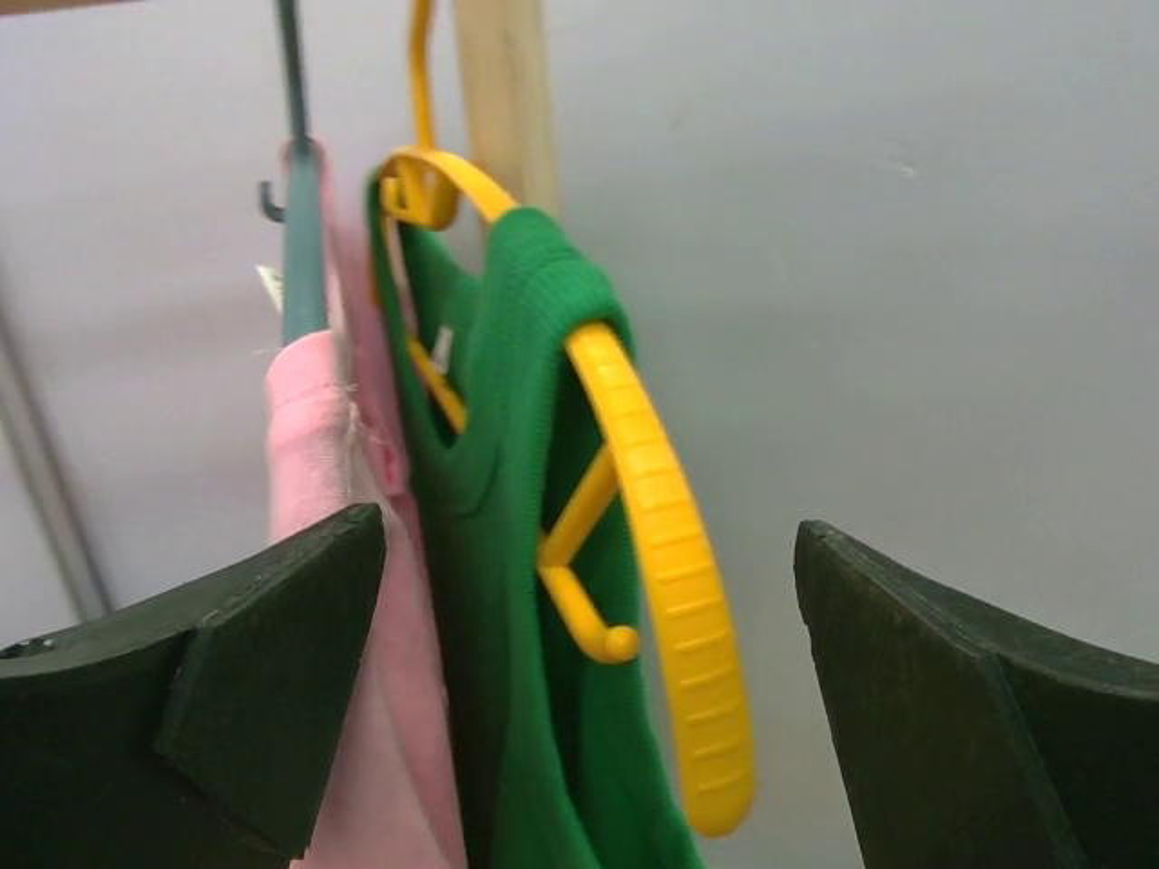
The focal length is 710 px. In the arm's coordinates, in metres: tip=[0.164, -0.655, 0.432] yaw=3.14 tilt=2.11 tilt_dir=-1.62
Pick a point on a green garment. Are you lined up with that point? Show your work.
Green garment: pixel (526, 544)
Where the gripper would land if lowered vertically: (587, 528)
Error right in the image ≈ -0.014 m
Error up in the image ≈ 0.009 m (measured in the arm's xy plane; from this camera angle, the point appears below the landing spot)
Image right, in the arm's axes = (cos(yaw), sin(yaw)) = (cos(3.14), sin(3.14)) = (-1.000, 0.002)
Image up, in the arm's axes = (-sin(yaw), cos(yaw)) = (-0.002, -1.000)
Move = error right × image right + error up × image up = -0.014 × (-1.000, 0.002) + 0.009 × (-0.002, -1.000) = (0.014, -0.009) m
New position = tip + move = (0.164, -0.655) + (0.014, -0.009) = (0.178, -0.664) m
Length of the move = √(0.014² + (-0.009)²) = 0.017 m
Lined up (within 0.02 m)? 0.017 < 0.02, so yes
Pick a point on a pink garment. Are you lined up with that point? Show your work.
Pink garment: pixel (312, 444)
Where the gripper would land if lowered vertically: (587, 528)
Error right in the image ≈ -0.057 m
Error up in the image ≈ 0.004 m
Image right, in the arm's axes = (cos(yaw), sin(yaw)) = (cos(3.14), sin(3.14)) = (-1.000, 0.002)
Image up, in the arm's axes = (-sin(yaw), cos(yaw)) = (-0.002, -1.000)
Move = error right × image right + error up × image up = -0.057 × (-1.000, 0.002) + 0.004 × (-0.002, -1.000) = (0.057, -0.004) m
New position = tip + move = (0.164, -0.655) + (0.057, -0.004) = (0.221, -0.659) m
Length of the move = √(0.057² + (-0.004)²) = 0.057 m
Lined up (within 0.02 m)? 0.057 ≥ 0.02, so no
